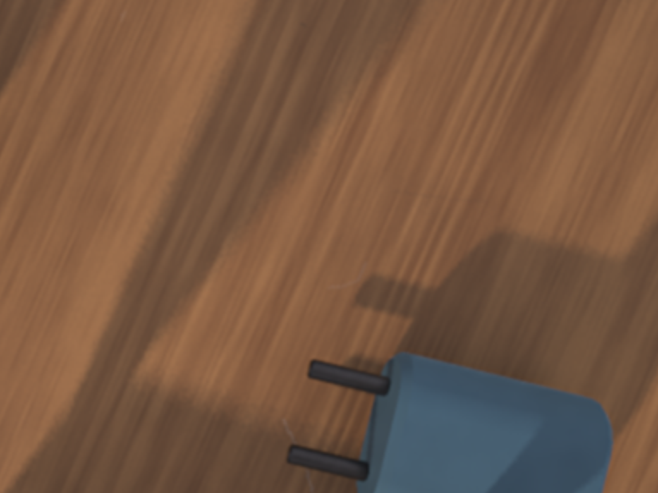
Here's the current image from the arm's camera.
How far back is the surface at (409, 330) relative to the charger seen at (475, 456), as seen by the camera (millimeters)? Answer in JSON.
Answer:
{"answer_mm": 26}
Say the depth of the surface at (181, 383). Give it in millimeters. Answer in JSON.
Answer:
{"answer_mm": 157}
Estimate how far from the lens the surface at (2, 42) is. Give it in millimeters. Answer in JSON.
Answer:
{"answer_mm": 157}
Based on this photo, what's the distance between the charger seen at (475, 456) and the surface at (560, 265) (millimeters)? Answer in JSON.
Answer:
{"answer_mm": 55}
How far would I have to move to get from the surface at (76, 81) to the surface at (2, 42) in a straight line (millimeters)? Answer in JSON.
Answer:
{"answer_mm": 20}
what depth is the surface at (157, 249) at
Give it in millimeters. Answer in JSON.
Answer:
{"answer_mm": 159}
How far off is the surface at (560, 265) from whoever took this picture (millimeters)? Answer in JSON.
Answer:
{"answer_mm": 170}
